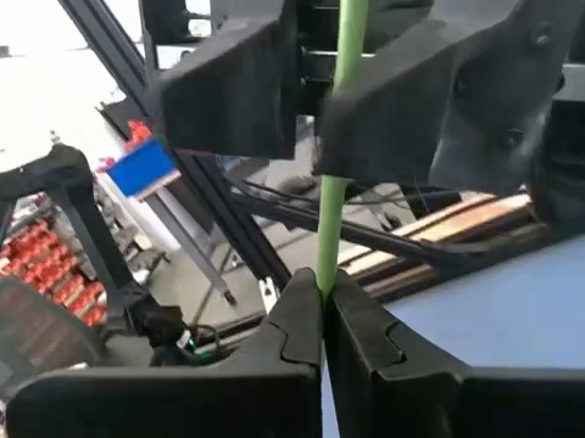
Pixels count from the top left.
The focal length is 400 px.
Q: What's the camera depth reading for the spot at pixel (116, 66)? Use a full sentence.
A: The spot at pixel (116, 66) sits 434 mm from the camera.
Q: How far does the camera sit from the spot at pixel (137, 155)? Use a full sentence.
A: Looking through the camera, the spot at pixel (137, 155) is about 2132 mm away.
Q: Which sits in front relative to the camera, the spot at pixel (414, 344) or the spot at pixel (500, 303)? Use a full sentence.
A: Of the spot at pixel (414, 344) and the spot at pixel (500, 303), the camera is closer to the spot at pixel (414, 344).
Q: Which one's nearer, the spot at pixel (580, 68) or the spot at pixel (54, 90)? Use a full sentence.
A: Of the spot at pixel (580, 68) and the spot at pixel (54, 90), the one in front from the camera's view is the spot at pixel (580, 68).
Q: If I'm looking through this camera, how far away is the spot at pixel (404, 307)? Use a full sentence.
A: The range from the camera to the spot at pixel (404, 307) is 508 mm.
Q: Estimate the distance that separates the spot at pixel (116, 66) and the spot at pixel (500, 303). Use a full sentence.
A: The actual distance between the spot at pixel (116, 66) and the spot at pixel (500, 303) is close to 498 mm.
